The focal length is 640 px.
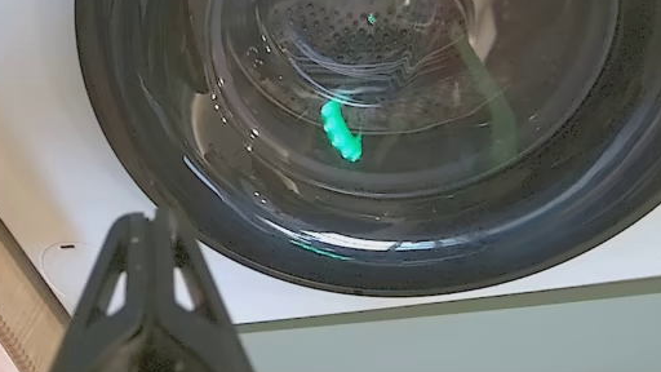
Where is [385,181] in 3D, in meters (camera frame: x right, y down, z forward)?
(0.045, -0.005, 0.584)

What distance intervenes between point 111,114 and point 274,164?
14.8 centimetres

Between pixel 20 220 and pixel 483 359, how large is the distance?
0.538 metres

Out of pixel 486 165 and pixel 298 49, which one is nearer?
pixel 298 49

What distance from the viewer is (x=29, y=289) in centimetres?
71.2

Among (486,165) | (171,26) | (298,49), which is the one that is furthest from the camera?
(486,165)

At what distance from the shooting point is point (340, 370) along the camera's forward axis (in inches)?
31.63

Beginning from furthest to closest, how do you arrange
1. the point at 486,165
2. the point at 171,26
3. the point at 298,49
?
the point at 486,165
the point at 298,49
the point at 171,26

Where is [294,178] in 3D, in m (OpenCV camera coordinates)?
(-0.032, -0.006, 0.568)

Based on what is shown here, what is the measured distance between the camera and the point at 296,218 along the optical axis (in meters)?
0.576

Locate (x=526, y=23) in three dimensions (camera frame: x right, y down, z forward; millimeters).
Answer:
(139, -120, 504)

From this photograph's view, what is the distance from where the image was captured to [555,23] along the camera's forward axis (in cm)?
50.2

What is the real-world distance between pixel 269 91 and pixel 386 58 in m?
0.098

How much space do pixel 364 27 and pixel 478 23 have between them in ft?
0.268

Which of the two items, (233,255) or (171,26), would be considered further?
(233,255)

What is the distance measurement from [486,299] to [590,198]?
0.188m

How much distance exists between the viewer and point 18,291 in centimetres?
69.3

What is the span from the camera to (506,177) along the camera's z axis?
56.8 cm

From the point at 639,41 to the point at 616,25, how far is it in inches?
0.73

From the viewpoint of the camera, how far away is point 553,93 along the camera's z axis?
0.535 m

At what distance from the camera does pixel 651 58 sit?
1.615 ft

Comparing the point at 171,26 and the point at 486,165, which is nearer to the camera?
the point at 171,26

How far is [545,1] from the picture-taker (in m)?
0.492
